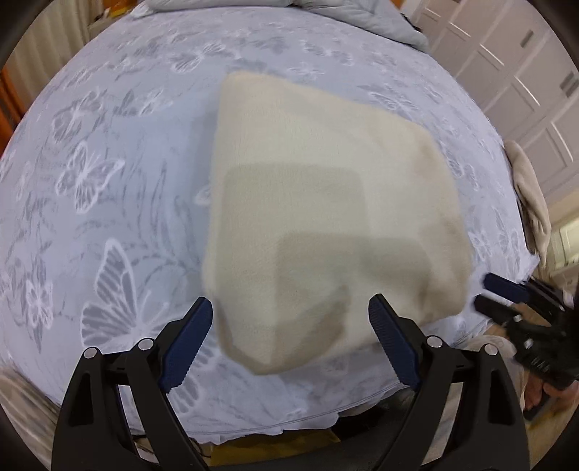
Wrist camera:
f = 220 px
the camera and the folded cream knit garment seen at (325, 224) more than 30 centimetres apart? Return a boolean. false
Guess how far the butterfly-print bedsheet seen at (109, 174) is from the lens. Use centimeters. Leave out the unit. 16.7
How far is pixel (141, 380) from me, looking through this camera? Use centimeters. Leave out the unit. 4.7
Is pixel (142, 249) in excess of 8 centimetres from the lens? Return a boolean. true
